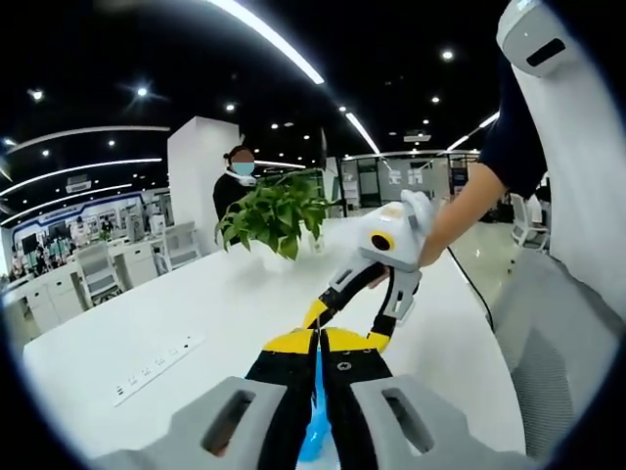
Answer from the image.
Of the two, the point at column 187, row 195 and the point at column 261, row 299, the farther is the point at column 187, row 195.
Measured from the camera, the point at column 316, row 306 is 0.24 meters away.
The actual distance between the point at column 391, row 351 and the point at column 187, row 195 is close to 3.49 meters.
The Euclidean distance from the point at column 316, row 306 to the point at column 261, row 299 measures 0.34 meters.
The point at column 391, row 351 appears at a camera distance of 0.29 meters.
